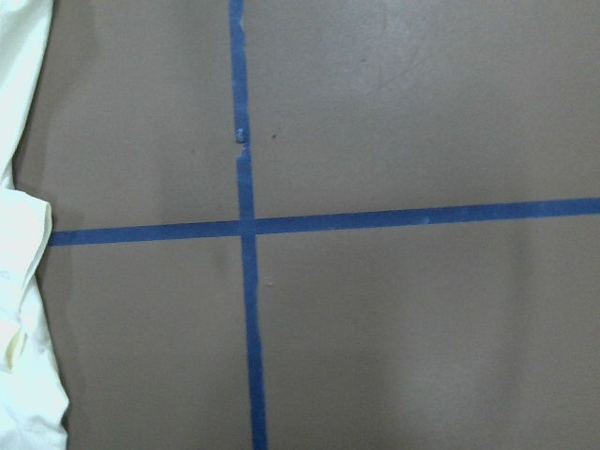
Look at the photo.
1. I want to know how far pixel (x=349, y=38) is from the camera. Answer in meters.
0.270 m
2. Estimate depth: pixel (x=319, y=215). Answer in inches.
10.6 in
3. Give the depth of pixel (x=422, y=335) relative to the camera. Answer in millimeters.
259 mm
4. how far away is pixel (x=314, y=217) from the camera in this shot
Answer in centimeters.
27.1 cm
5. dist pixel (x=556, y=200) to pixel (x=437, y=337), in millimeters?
107 mm
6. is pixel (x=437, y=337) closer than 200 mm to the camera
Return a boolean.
False
